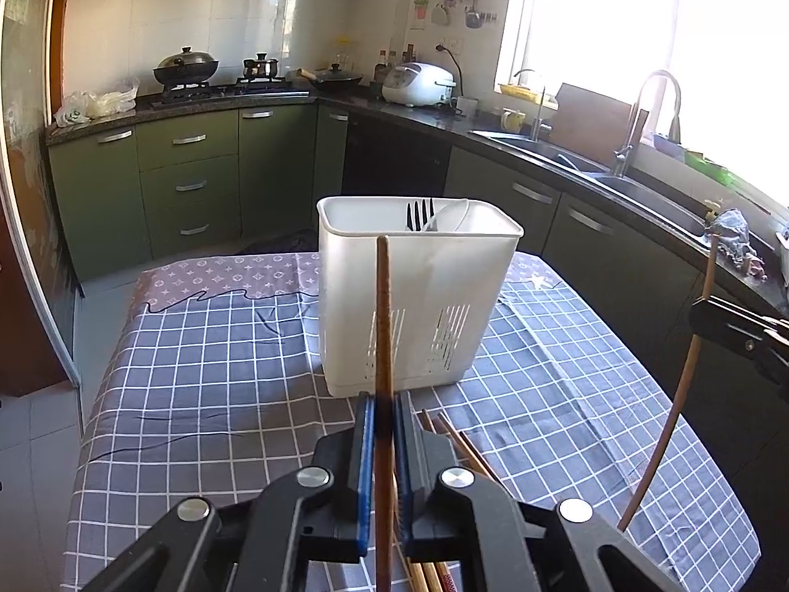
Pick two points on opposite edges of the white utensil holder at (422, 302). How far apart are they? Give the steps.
Actual span ≈ 16.6 cm
Edge pixels: (420, 198), (420, 388)
Apparent span = 388 − 198 = 190 px
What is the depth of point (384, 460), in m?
0.108
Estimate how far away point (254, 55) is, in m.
1.730
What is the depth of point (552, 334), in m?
0.436
